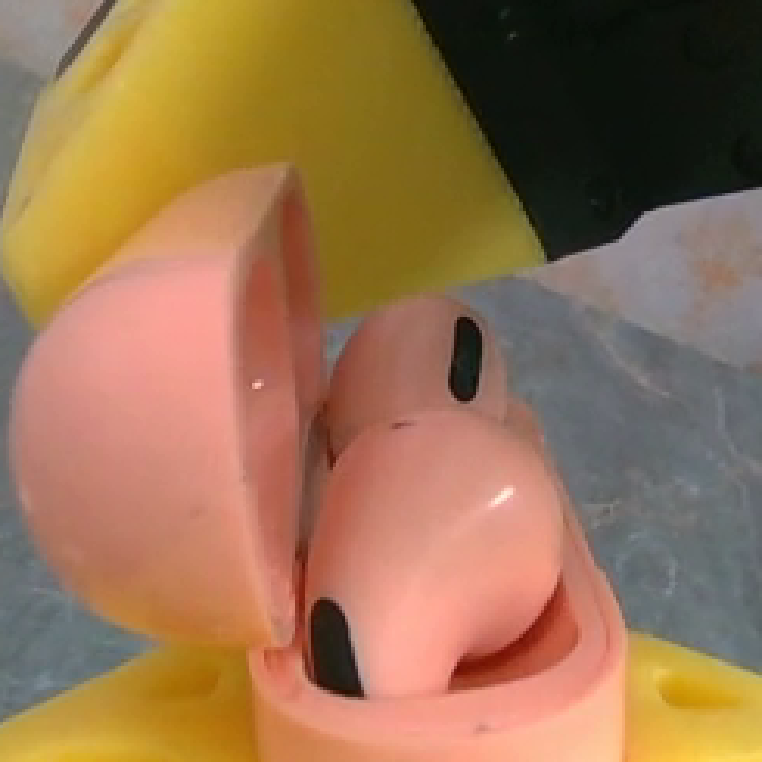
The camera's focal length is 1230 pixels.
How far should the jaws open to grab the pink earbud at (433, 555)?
approx. 1.4 centimeters
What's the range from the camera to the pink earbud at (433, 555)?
approx. 6.3 centimeters
